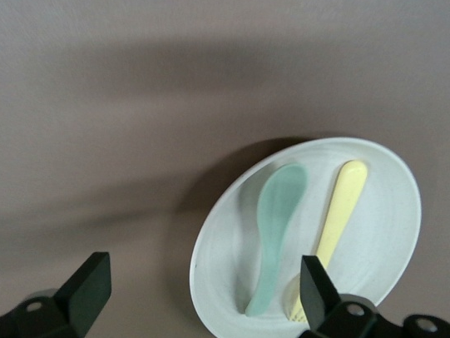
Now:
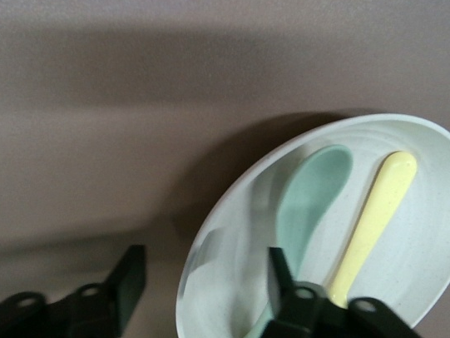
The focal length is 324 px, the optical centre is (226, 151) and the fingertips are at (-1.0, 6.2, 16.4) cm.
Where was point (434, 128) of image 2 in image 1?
[374, 147]
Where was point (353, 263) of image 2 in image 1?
[327, 248]
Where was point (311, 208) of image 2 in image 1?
[283, 208]
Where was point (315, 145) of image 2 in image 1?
[283, 161]
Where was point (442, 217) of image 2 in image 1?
[398, 209]
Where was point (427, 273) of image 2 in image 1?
[393, 254]
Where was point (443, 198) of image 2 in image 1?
[395, 193]
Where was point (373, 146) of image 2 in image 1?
[330, 159]
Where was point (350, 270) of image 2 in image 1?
[325, 254]
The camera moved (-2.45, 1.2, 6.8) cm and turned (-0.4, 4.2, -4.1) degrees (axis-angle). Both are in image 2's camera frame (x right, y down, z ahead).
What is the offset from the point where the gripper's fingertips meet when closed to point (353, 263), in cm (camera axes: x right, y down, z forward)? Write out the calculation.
Match in image 1: (327, 248)
Lens distortion: small
Without the rotation = (327, 248) rotated by (0.4, -4.2, 4.1) degrees = (294, 250)
Disparity in x = 294 − 353 = -59 px
Pixels from centre = 294 − 226 = 68 px
Depth = (focal length × move right − pixels from centre × move ahead) / disparity = (324 × (-2.45) − 68 × 6.8) / (-59) = (-793.8 − 462.4) / (-59) = -1256.2 / (-59) = 21.3 cm
Right of the camera ≈ 8.5 cm
Down from the camera ≈ 7.5 cm
From the fingertips = (right, down, depth) − fingertips = (8.5, 7.5, 21.3) − (-1.0, 6.2, 16.4) = (9.5, 1.3, 4.9) cm
Between the fingers? no
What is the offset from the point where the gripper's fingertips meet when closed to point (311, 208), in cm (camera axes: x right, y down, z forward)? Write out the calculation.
Match in image 1: (283, 208)
Lens distortion: small
Without the rotation = (283, 208) rotated by (0.4, -4.2, 4.1) degrees = (255, 208)
Disparity in x = 255 − 311 = -56 px
Pixels from centre = 255 − 226 = 29 px
Depth = (focal length × move right − pixels from centre × move ahead) / disparity = (324 × (-2.45) − 29 × 6.8) / (-56) = (-793.8 − 197.2) / (-56) = -991 / (-56) = 17.7 cm
Right of the camera = (x − centre x) × depth / focal length = (311 − 226) × 17.7 / 324 = 4.6 cm
Down from the camera = (y − centre y) × depth / focal length = (208 − 151) × 17.7 / 324 = 3.1 cm
From the fingertips = (right, down, depth) − fingertips = (4.6, 3.1, 17.7) − (-1.0, 6.2, 16.4) = (5.6, -3.1, 1.3) cm
Between the fingers? no
